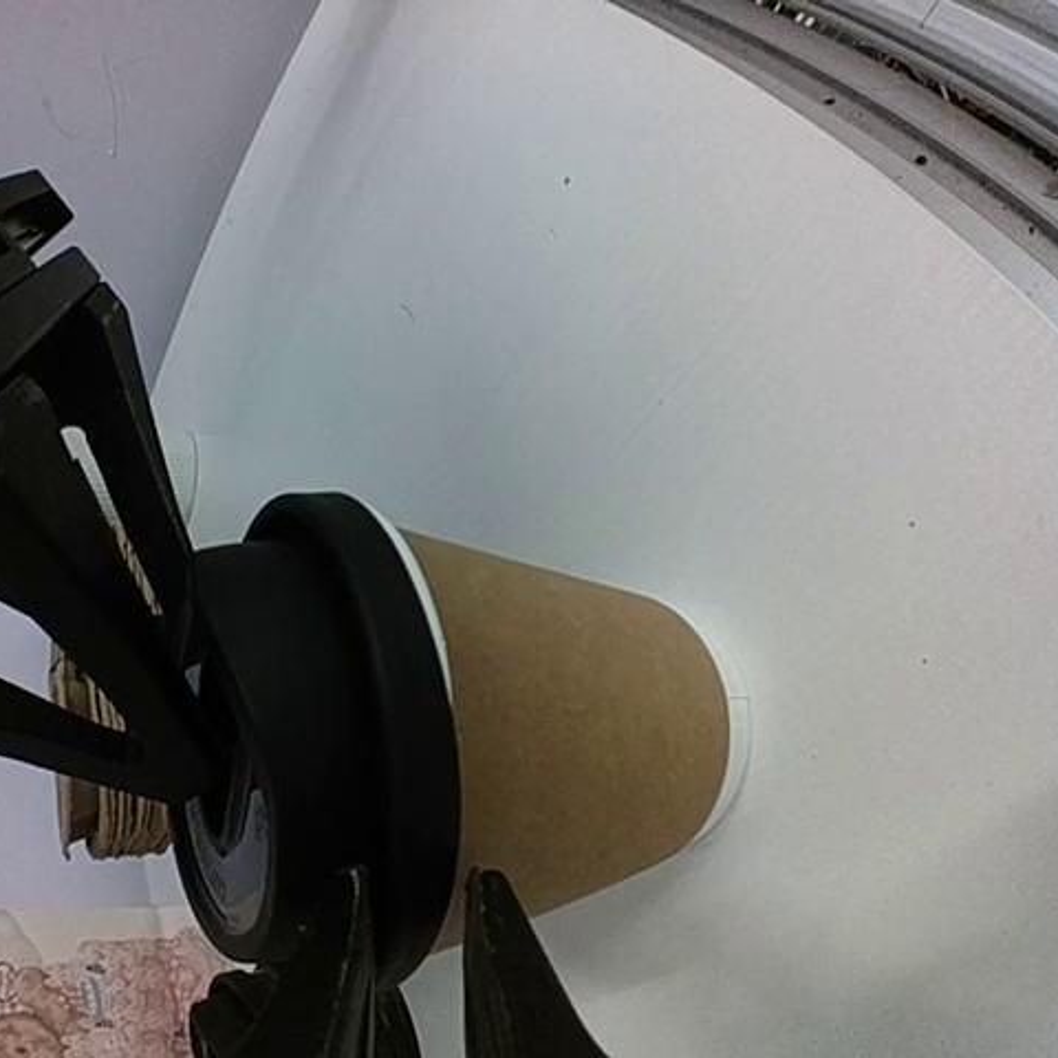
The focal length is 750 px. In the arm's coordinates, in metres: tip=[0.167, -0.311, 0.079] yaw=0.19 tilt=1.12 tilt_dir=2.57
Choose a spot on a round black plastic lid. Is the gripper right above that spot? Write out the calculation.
Round black plastic lid: at (338, 662)
Going straight down, the gripper lands at: (427, 903)
Offset right in the picture ≈ -0.002 m
Offset up in the picture ≈ 0.033 m
Picture right, in the arm's axes = (cos(yaw), sin(yaw)) = (cos(0.19), sin(0.19)) = (0.982, 0.189)
Picture up, in the arm's axes = (-sin(yaw), cos(yaw)) = (-0.189, 0.982)
Move = offset right · picture right + offset up · picture up = -0.002 · (0.982, 0.189) + 0.033 · (-0.189, 0.982) = (-0.008, 0.032) m
New position = tip + move = (0.167, -0.311) + (-0.008, 0.032) = (0.159, -0.279) m
Length of the move = √((-0.008)² + 0.032²) = 0.033 m
Lined up (within 0.02 m)? 0.033 ≥ 0.02, so no
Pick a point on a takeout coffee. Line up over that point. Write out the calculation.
Takeout coffee: at (569, 728)
Going straight down, the gripper lands at: (427, 903)
Offset right in the picture ≈ 0.003 m
Offset up in the picture ≈ 0.024 m
Picture right, in the arm's axes = (cos(yaw), sin(yaw)) = (cos(0.19), sin(0.19)) = (0.982, 0.189)
Picture up, in the arm's axes = (-sin(yaw), cos(yaw)) = (-0.189, 0.982)
Move = offset right · picture right + offset up · picture up = 0.003 · (0.982, 0.189) + 0.024 · (-0.189, 0.982) = (-0.002, 0.024) m
New position = tip + move = (0.167, -0.311) + (-0.002, 0.024) = (0.165, -0.287) m
Length of the move = √((-0.002)² + 0.024²) = 0.024 m
Lined up already (within 0.02 m)? 0.024 ≥ 0.02, so no
